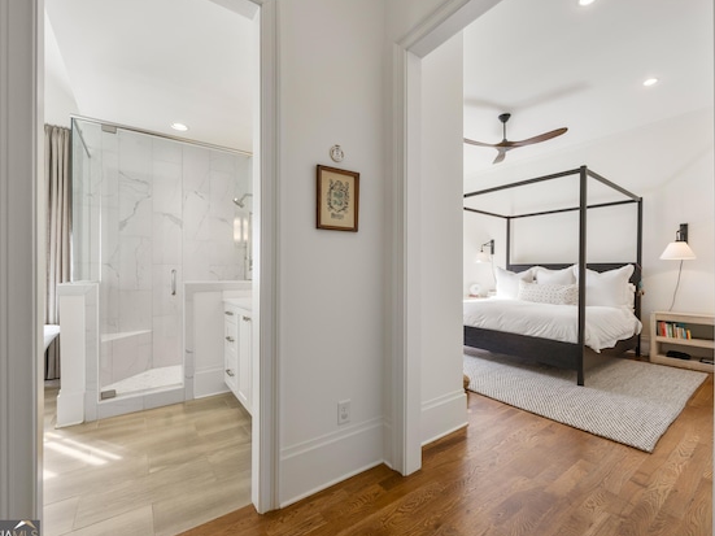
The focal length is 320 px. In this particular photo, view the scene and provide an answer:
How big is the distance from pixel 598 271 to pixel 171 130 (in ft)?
17.5

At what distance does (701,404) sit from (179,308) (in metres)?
4.61

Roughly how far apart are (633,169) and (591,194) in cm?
53

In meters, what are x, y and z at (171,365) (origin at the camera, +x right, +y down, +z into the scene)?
(-1.80, 0.95, 3.23)

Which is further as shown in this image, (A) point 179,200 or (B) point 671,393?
(A) point 179,200

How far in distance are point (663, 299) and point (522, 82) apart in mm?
3188

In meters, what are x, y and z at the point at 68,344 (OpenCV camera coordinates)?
(-2.01, 0.54, 2.34)

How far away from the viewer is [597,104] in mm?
3419

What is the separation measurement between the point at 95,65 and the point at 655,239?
5831mm

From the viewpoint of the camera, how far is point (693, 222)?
3.57m

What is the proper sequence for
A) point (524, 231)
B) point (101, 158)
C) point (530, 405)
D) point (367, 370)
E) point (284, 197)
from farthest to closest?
point (524, 231) > point (101, 158) > point (530, 405) > point (367, 370) > point (284, 197)

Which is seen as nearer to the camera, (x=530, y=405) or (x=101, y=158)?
(x=530, y=405)

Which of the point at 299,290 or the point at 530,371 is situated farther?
the point at 530,371

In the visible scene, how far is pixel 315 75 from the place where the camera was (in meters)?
1.56

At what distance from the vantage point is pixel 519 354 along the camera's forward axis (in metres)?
3.20

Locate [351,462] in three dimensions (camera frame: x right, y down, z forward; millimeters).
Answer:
(-28, 998, 1640)

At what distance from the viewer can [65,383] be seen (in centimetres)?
233

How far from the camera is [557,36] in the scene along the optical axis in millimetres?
2421

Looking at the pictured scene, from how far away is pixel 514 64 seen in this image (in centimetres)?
279

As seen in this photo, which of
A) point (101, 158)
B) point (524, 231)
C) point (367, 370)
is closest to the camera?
point (367, 370)

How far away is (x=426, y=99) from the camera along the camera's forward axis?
2.01 meters

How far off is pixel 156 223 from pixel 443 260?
2.85 metres

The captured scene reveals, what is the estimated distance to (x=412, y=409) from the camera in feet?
5.42
